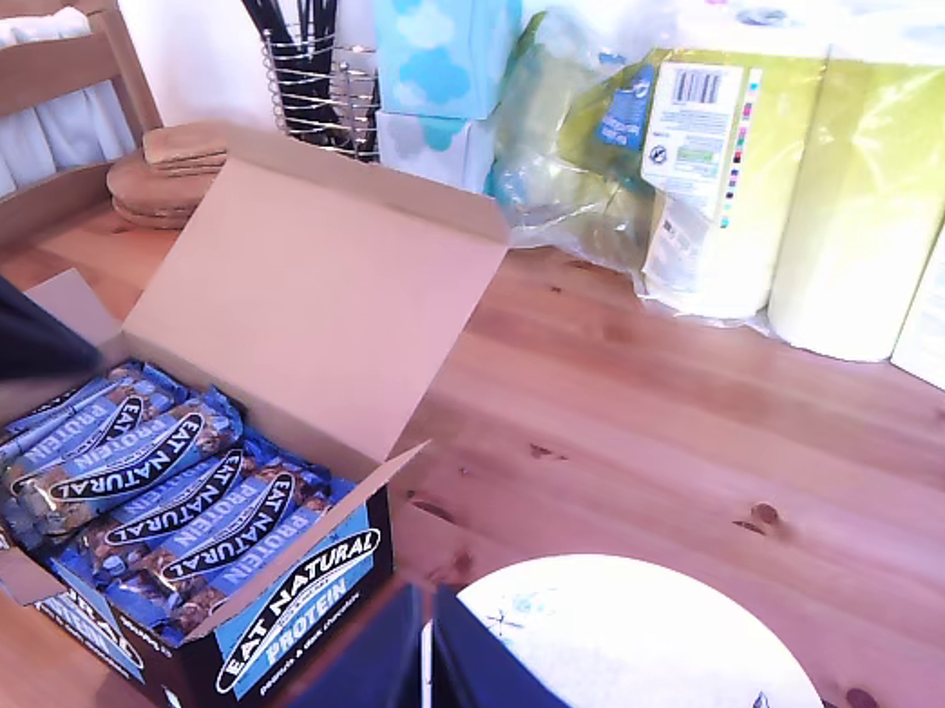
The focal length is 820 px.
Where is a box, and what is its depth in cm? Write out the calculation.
Position in the image: (442, 49)
Edges: (379, 59), (507, 59)
Apparent size = 507 - 379 = 128 px
Real size ~ 11.4 cm
Depth = focal length * real size / apparent size = 820 * 11.4 / 128 = 73.0 cm
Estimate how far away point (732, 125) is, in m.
0.547
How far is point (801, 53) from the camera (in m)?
0.510
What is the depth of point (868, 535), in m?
0.487
